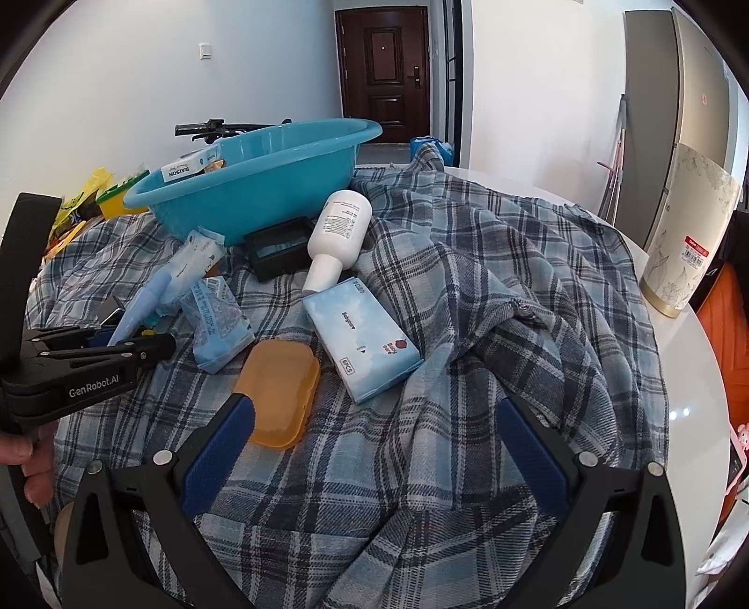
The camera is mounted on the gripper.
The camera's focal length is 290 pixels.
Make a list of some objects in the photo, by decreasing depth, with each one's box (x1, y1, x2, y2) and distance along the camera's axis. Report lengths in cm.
1. white small box: [161, 144, 220, 183]; 26.9 cm
2. blue plastic basin: [124, 119, 382, 245]; 22.0 cm
3. white plastic bottle: [302, 190, 372, 296]; 20.0 cm
4. blue tissue packet: [180, 276, 256, 374]; 16.3 cm
5. blue tissue packet: [303, 278, 423, 403]; 14.5 cm
6. orange plastic case: [234, 339, 320, 450]; 14.3 cm
7. plaid cloth: [27, 147, 667, 609]; 9.8 cm

